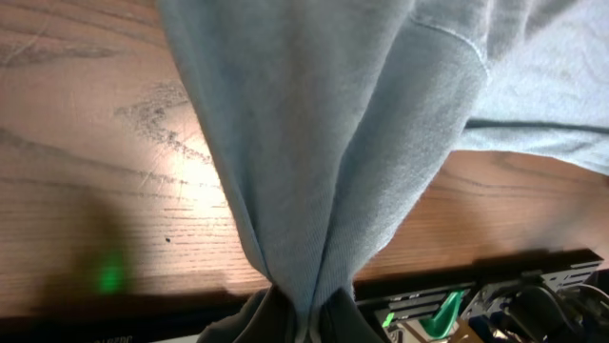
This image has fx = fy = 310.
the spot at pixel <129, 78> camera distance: 16 centimeters
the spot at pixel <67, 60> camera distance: 15 centimeters
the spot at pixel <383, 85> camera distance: 21 centimeters
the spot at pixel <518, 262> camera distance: 44 centimeters
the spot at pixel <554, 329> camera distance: 37 centimeters
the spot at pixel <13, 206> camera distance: 17 centimeters
